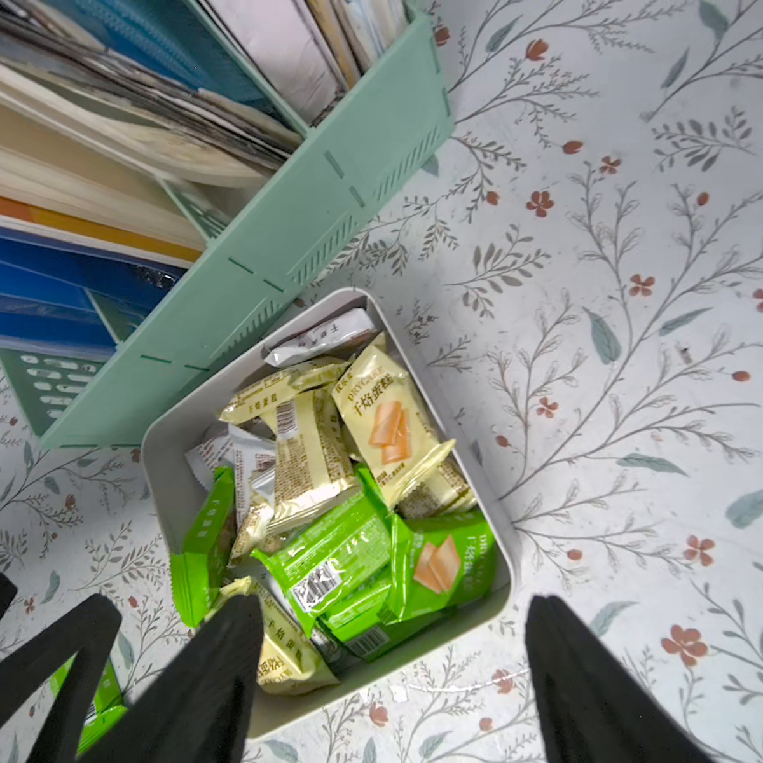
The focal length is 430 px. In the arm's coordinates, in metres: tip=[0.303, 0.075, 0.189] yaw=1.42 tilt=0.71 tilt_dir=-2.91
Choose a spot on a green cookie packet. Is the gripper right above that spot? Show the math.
Green cookie packet: at (444, 549)
Going straight down, the gripper lands at: (485, 523)
Offset right in the picture ≈ -0.021 m
Offset up in the picture ≈ -0.011 m
Picture right, in the arm's axes = (cos(yaw), sin(yaw)) = (cos(1.42), sin(1.42)) = (0.150, 0.989)
Picture up, in the arm's axes = (-sin(yaw), cos(yaw)) = (-0.989, 0.150)
Move = offset right × picture right + offset up × picture up = -0.021 × (0.150, 0.989) + (-0.011) × (-0.989, 0.150) = (0.008, -0.022) m
New position = tip + move = (0.303, 0.075) + (0.008, -0.022) = (0.311, 0.053) m
Distance to move = √(0.008² + (-0.022)²) = 0.023 m
Lined up (within 0.02 m)? 0.023 ≥ 0.02, so no
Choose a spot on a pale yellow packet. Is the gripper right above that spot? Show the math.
Pale yellow packet: at (380, 404)
Going straight down, the gripper lands at: (485, 523)
Offset right in the picture ≈ -0.054 m
Offset up in the picture ≈ 0.063 m
Picture right, in the arm's axes = (cos(yaw), sin(yaw)) = (cos(1.42), sin(1.42)) = (0.150, 0.989)
Picture up, in the arm's axes = (-sin(yaw), cos(yaw)) = (-0.989, 0.150)
Move = offset right × picture right + offset up × picture up = -0.054 × (0.150, 0.989) + 0.063 × (-0.989, 0.150) = (-0.070, -0.044) m
New position = tip + move = (0.303, 0.075) + (-0.070, -0.044) = (0.233, 0.031) m
Distance to move = √((-0.070)² + (-0.044)²) = 0.083 m
Lined up (within 0.02 m)? 0.083 ≥ 0.02, so no
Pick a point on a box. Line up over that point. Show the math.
Box: at (189, 422)
Going straight down, the gripper lands at: (485, 523)
Offset right in the picture ≈ -0.200 m
Offset up in the picture ≈ 0.056 m
Picture right, in the arm's axes = (cos(yaw), sin(yaw)) = (cos(1.42), sin(1.42)) = (0.150, 0.989)
Picture up, in the arm's axes = (-sin(yaw), cos(yaw)) = (-0.989, 0.150)
Move = offset right × picture right + offset up × picture up = -0.200 × (0.150, 0.989) + 0.056 × (-0.989, 0.150) = (-0.085, -0.189) m
New position = tip + move = (0.303, 0.075) + (-0.085, -0.189) = (0.218, -0.114) m
Distance to move = √((-0.085)² + (-0.189)²) = 0.207 m
Lined up before the move (within 0.02 m)? 0.207 ≥ 0.02, so no
